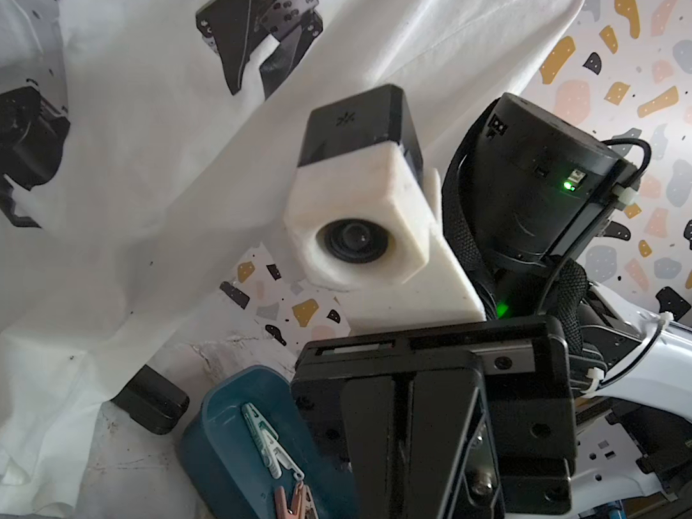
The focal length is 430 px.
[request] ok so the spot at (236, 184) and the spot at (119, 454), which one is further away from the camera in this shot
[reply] spot at (119, 454)
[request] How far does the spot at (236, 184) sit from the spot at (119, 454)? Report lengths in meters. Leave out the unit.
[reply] 0.288
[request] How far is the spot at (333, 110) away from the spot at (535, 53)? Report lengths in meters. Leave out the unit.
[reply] 0.176
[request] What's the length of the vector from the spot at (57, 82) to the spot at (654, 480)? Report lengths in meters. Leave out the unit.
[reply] 0.559
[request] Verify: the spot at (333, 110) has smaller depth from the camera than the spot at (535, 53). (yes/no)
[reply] yes
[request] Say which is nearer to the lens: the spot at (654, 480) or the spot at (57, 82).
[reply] spot at (57, 82)
